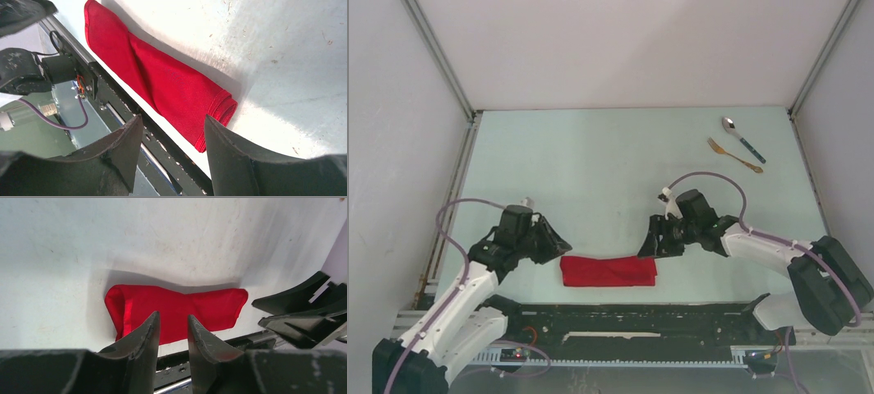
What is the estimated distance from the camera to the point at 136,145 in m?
0.12

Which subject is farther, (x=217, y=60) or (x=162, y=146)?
(x=162, y=146)

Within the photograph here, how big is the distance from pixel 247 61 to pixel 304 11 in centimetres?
4.9

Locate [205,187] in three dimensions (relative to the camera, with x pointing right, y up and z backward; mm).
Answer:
(43, -126, -246)

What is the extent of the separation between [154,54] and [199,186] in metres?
0.19

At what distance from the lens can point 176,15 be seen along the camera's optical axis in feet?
0.60

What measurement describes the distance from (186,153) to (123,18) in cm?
21.1

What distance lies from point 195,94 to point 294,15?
101 mm

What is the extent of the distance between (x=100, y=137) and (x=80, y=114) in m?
0.14

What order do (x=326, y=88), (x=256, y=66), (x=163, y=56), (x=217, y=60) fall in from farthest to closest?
1. (x=163, y=56)
2. (x=217, y=60)
3. (x=256, y=66)
4. (x=326, y=88)

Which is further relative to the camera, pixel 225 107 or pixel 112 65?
pixel 112 65

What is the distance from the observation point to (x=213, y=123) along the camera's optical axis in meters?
0.12

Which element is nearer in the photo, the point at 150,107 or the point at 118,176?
the point at 118,176

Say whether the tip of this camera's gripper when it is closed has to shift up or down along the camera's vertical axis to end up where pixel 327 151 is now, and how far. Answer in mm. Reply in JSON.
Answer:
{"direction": "down", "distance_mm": 23}

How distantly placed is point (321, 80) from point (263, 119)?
2.06 inches

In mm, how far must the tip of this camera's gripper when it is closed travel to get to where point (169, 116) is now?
70

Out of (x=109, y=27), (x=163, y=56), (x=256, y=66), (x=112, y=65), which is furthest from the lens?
(x=112, y=65)

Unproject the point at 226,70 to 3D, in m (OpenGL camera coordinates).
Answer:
(0.048, 0.025, -0.164)

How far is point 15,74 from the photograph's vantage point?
12.95 inches

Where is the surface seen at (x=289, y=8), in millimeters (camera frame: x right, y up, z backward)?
(77, 60, -117)

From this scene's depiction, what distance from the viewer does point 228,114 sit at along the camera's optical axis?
0.541 ft

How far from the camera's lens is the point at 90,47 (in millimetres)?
288

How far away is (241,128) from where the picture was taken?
17.3cm

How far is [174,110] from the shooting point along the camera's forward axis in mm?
209

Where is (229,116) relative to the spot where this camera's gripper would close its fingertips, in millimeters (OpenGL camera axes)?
(53, -1, -17)

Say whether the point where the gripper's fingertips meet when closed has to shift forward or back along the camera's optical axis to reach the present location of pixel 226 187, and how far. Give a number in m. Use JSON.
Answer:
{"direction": "back", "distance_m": 0.063}

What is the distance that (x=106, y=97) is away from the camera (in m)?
0.38
